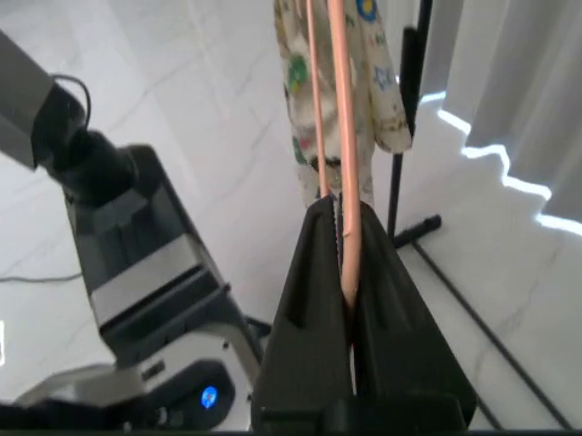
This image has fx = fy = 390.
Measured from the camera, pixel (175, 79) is 2.0 meters away.
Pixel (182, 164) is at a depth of 1.6 meters.
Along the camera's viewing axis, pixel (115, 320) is 0.5 meters out.
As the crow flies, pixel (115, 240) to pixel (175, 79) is 1.7 meters.
